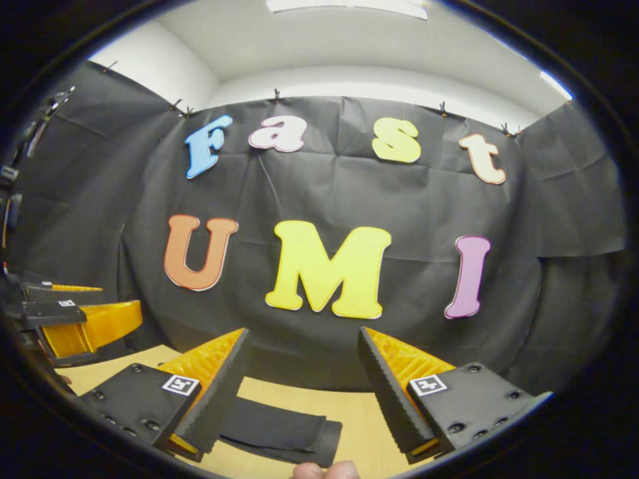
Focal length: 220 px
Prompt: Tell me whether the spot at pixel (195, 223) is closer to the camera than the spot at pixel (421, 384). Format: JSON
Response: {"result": false}

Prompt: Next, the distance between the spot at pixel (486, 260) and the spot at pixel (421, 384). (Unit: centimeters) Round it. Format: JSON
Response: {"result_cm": 73}

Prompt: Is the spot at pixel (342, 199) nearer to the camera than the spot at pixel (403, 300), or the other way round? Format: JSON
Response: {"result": "spot at pixel (403, 300)"}

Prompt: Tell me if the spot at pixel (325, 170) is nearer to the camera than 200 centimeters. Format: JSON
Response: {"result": true}

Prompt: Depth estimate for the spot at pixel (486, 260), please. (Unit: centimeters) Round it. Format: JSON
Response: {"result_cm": 56}

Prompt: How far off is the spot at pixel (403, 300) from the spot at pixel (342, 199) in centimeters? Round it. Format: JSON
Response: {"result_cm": 39}

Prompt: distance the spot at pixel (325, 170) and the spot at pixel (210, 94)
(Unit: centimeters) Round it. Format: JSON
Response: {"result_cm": 101}

